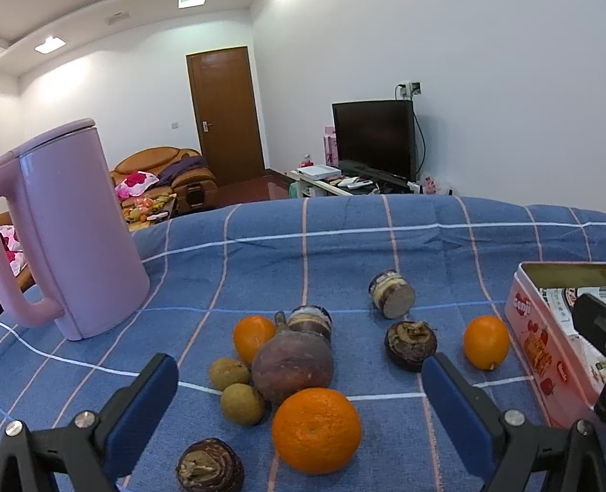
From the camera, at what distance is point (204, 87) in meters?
3.574

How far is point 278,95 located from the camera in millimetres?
3306

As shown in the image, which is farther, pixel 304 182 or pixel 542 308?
pixel 304 182

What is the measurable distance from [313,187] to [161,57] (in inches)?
125.05

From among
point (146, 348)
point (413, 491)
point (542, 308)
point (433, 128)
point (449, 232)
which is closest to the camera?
point (413, 491)

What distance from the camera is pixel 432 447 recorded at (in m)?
0.127

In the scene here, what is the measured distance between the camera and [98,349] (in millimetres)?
226

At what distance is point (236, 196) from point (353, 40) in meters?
2.404

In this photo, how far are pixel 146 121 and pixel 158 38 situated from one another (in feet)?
4.236

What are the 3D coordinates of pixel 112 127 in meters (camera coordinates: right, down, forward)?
(-2.582, -1.684, 3.195)

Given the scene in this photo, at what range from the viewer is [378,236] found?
29.3cm

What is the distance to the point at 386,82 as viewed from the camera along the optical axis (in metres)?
1.605

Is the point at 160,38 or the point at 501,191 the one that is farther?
the point at 160,38

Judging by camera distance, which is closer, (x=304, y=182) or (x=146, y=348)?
(x=146, y=348)

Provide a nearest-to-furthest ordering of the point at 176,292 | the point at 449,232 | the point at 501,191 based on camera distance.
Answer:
1. the point at 449,232
2. the point at 176,292
3. the point at 501,191

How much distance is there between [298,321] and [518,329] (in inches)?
7.19

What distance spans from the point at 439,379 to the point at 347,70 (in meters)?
2.313

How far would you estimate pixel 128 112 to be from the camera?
127.05 inches

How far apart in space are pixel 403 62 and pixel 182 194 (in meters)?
2.483

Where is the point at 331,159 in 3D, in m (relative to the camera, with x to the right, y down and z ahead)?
(0.230, -0.704, 2.314)

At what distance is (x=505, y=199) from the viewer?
3.582 ft

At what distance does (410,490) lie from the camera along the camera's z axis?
0.106 m

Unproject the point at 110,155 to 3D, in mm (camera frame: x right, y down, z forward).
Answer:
(-2631, -1305, 3305)
